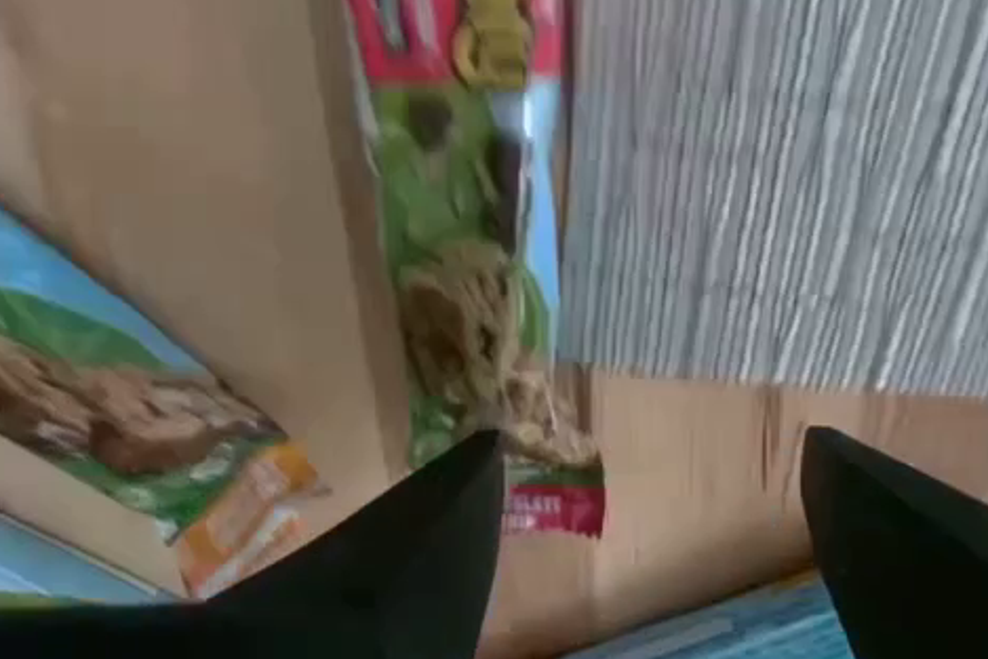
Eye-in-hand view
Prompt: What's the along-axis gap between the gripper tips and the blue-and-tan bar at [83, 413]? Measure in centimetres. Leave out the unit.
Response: 1.7

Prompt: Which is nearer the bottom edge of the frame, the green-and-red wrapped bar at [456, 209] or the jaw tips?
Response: the jaw tips

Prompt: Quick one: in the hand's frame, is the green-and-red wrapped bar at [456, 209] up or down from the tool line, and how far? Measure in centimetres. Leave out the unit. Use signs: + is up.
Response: 3.8

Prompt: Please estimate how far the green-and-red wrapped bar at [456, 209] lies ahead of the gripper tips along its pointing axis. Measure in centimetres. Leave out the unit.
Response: 0.9

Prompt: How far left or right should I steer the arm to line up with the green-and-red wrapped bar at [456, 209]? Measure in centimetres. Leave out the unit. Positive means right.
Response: -3.1

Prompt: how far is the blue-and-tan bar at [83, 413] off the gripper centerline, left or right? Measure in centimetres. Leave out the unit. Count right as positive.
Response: -10.4

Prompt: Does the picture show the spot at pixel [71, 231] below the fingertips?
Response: no

